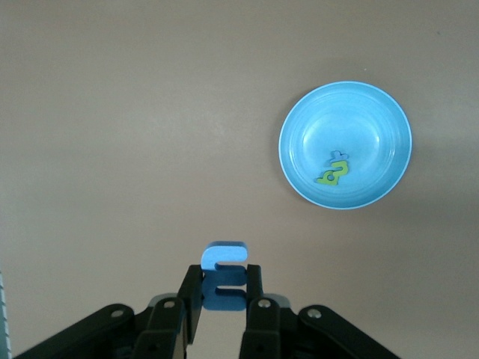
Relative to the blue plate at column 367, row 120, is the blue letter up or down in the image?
down
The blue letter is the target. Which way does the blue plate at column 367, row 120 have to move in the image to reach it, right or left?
left
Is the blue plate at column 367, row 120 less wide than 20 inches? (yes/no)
yes
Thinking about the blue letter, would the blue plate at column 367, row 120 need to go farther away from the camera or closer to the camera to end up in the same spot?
closer
